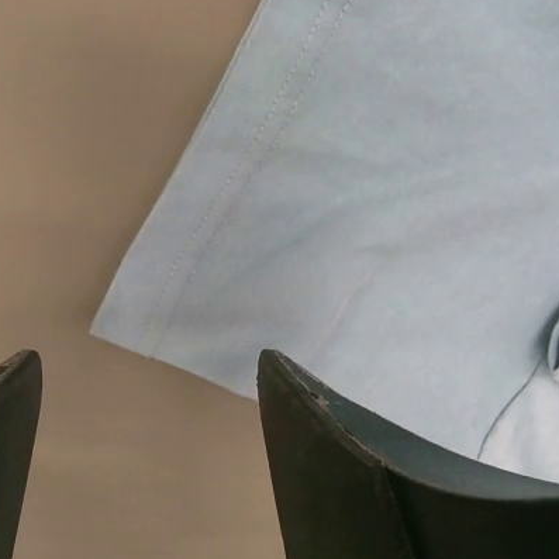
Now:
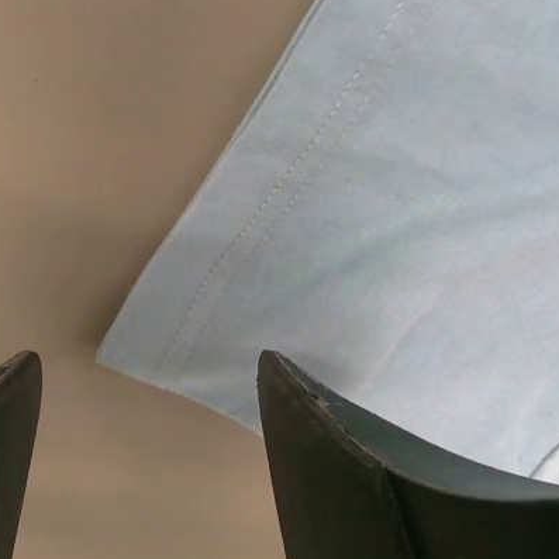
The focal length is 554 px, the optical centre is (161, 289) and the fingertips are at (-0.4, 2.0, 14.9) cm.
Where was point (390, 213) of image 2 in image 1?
[327, 196]
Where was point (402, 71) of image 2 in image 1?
[321, 80]
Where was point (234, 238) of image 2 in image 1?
[199, 222]
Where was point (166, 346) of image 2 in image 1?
[148, 318]
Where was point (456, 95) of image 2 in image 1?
[369, 97]
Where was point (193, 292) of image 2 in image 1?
[168, 269]
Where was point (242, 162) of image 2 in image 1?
[201, 158]
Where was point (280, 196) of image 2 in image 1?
[234, 185]
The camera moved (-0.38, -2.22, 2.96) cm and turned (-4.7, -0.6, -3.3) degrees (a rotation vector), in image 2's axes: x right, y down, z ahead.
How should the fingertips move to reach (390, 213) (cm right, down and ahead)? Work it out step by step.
Same point in image 1: (327, 196)
Lens distortion: small
Without the rotation = (327, 196) rotated by (4.7, 0.6, 3.3) degrees = (343, 158)
Disparity in y = 158 − 213 = -55 px
Pixels from centre = 158 − 289 = -131 px
Depth = (focal length × move down − pixels from centre × move ahead) ÷ disparity = (554 × (-2.22) − (-131) × 2.96) ÷ (-55) = (-1229.88 − (-387.76)) ÷ (-55) = -842.12 ÷ (-55) = 15.3 cm
Right of the camera = (x − centre x) × depth ÷ focal length = (390 − 161) × 15.3 ÷ 554 = 6.3 cm
Down from the camera = (y − centre y) × depth ÷ focal length = (213 − 289) × 15.3 ÷ 554 = -2.1 cm
Offset = (right, down, depth) − fingertips = (6.3, -2.1, 15.3) − (-0.4, 2.0, 14.9) = (6.7, -4.1, 0.4) cm
Between the fingers? no
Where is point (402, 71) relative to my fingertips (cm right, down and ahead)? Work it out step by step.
Same point in image 1: (321, 80)
Lens distortion: small
Without the rotation = (321, 80) rotated by (4.7, 0.6, 3.3) degrees = (347, 36)
Disparity in x = 347 − 402 = -55 px
Pixels from centre = 347 − 161 = 186 px
Depth = (focal length × move right − pixels from centre × move ahead) ÷ disparity = (554 × (-0.38) − 186 × 2.96) ÷ (-55) = (-210.52 − 550.56) ÷ (-55) = -761.08 ÷ (-55) = 13.8 cm
Right of the camera = (x − centre x) × depth ÷ focal length = (402 − 161) × 13.8 ÷ 554 = 6.0 cm
Down from the camera = (y − centre y) × depth ÷ focal length = (71 − 289) × 13.8 ÷ 554 = -5.4 cm
Offset = (right, down, depth) − fingertips = (6.0, -5.4, 13.8) − (-0.4, 2.0, 14.9) = (6.4, -7.4, -1.1) cm
Between the fingers? no
